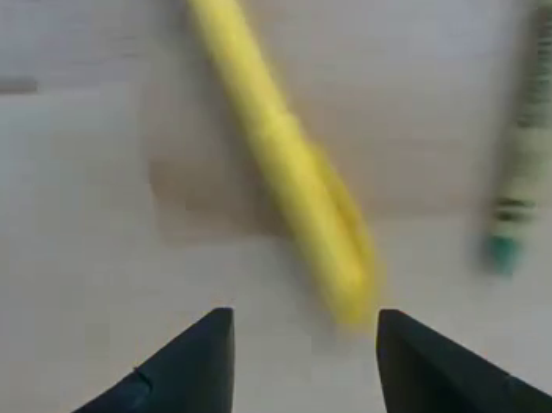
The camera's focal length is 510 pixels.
Q: A list of the two items meant to run from left to right was accidentally written right to left. Which item heads that mistaken list, the yellow pen at (277, 140) or the green crayon at (532, 116)? Return JSON.
A: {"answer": "the green crayon"}
Q: If you reflected this image in a mirror held along its bottom edge, would the reflection show the green crayon at (532, 116) to the right or left of the yellow pen at (277, 140)? Return JSON.
A: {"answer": "right"}
